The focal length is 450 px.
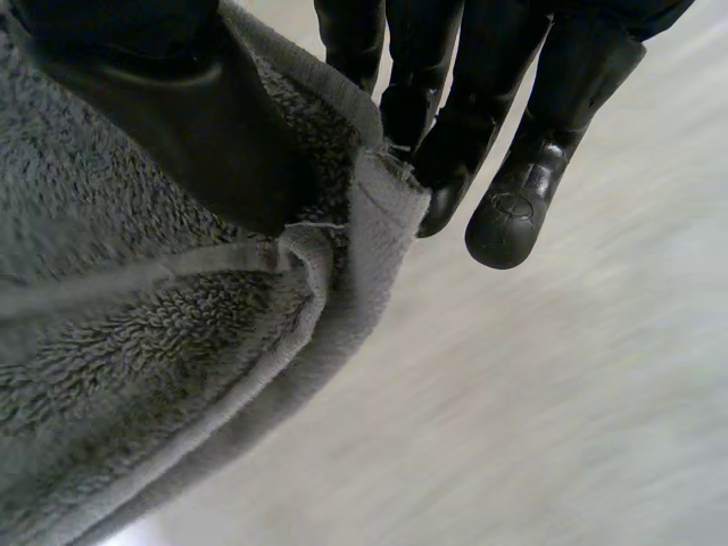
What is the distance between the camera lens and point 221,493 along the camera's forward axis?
0.511 m

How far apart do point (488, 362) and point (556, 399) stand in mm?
82

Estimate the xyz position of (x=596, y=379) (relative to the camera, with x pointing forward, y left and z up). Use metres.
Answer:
(0.484, -0.257, -0.120)

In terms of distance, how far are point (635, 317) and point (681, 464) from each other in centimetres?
16.0

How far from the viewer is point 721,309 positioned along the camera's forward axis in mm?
470

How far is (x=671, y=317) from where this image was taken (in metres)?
0.477

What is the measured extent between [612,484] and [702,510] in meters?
0.089

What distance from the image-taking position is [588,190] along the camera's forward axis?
0.492m

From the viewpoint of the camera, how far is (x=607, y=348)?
1.587 ft

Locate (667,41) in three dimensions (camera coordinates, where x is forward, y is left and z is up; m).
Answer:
(0.481, -0.333, 0.247)

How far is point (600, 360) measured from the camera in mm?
484

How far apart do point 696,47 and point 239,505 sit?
715mm

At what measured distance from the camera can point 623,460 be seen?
1.564ft

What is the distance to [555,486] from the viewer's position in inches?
19.04

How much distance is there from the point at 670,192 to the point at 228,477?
587 millimetres

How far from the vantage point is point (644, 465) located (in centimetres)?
47.4

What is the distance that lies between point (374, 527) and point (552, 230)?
38.3 cm

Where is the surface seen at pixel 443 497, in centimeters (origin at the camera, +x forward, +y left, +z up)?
(49.3, -9.2, -25.3)
